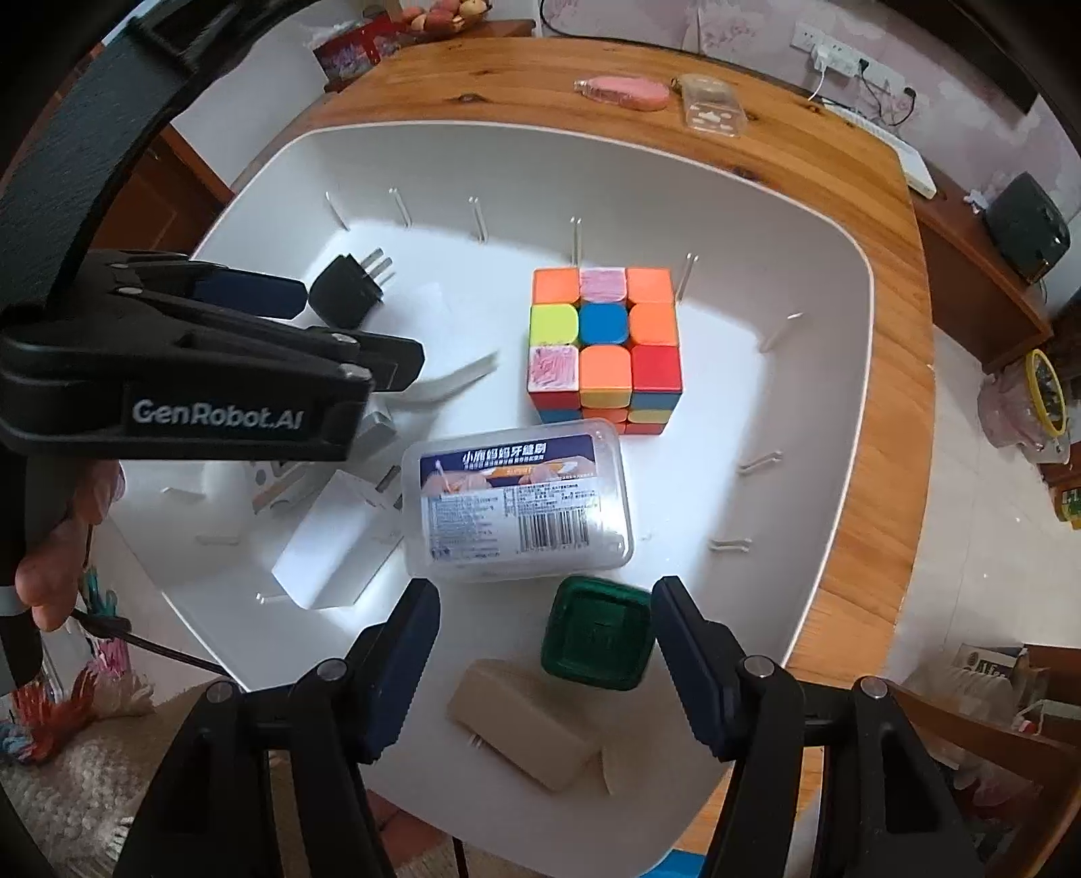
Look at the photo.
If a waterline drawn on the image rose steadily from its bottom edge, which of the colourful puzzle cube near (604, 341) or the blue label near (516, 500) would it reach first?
the blue label
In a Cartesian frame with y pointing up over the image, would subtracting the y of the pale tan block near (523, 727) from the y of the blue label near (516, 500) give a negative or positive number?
positive
